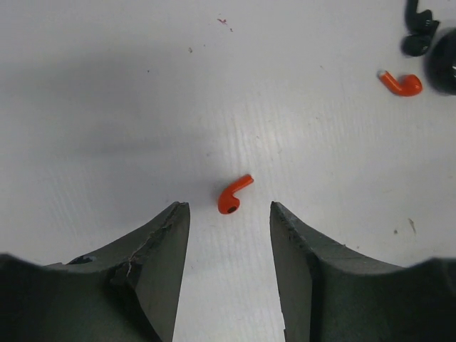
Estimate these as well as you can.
To bring the tool in line with the red earbud at (410,87), nudge it right.
From the lens, the red earbud at (410,87) is about twenty centimetres away.
